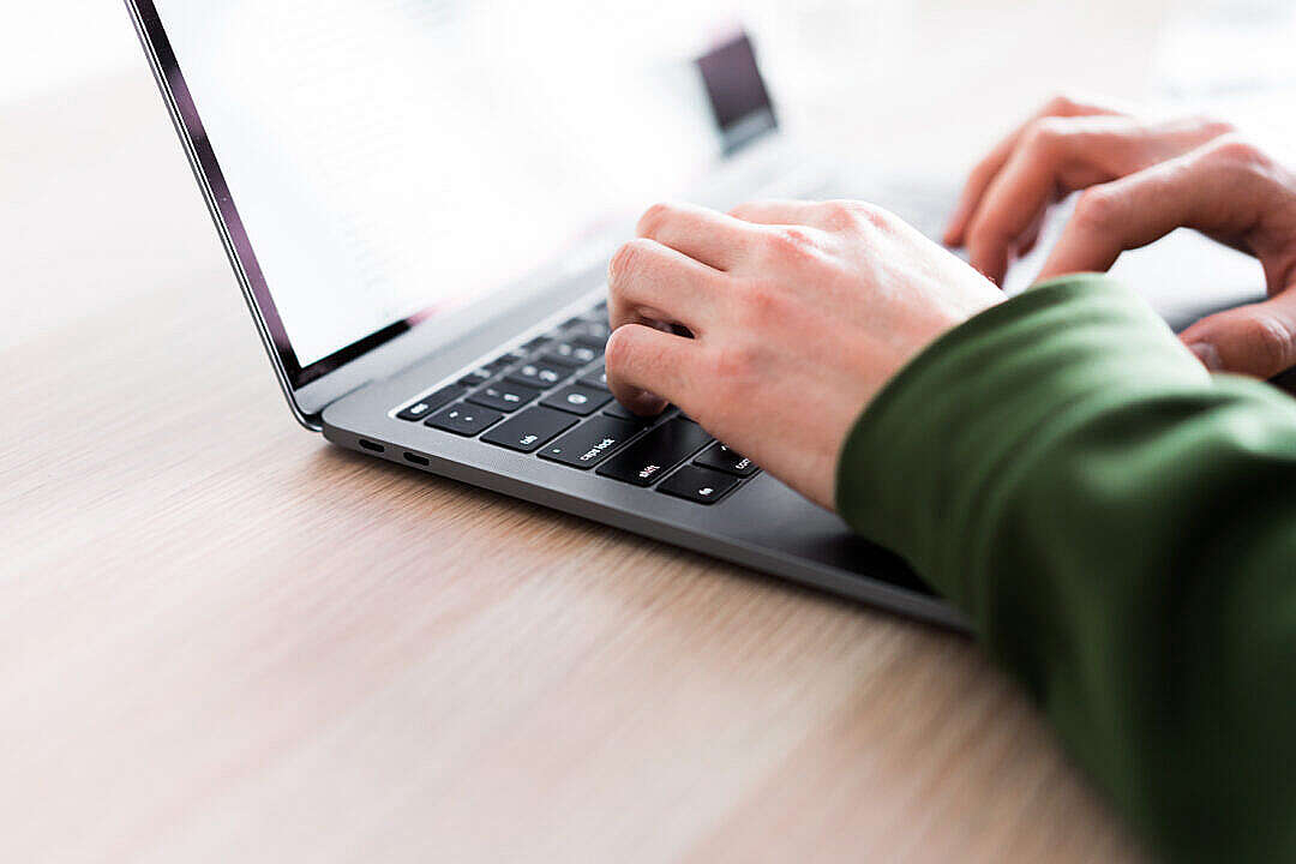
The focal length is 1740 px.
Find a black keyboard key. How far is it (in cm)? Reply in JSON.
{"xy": [657, 453], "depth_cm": 49.9}
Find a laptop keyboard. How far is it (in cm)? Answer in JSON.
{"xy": [581, 418], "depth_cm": 52.3}
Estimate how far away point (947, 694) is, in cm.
42.2
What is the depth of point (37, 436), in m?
0.563
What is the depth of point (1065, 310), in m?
0.430
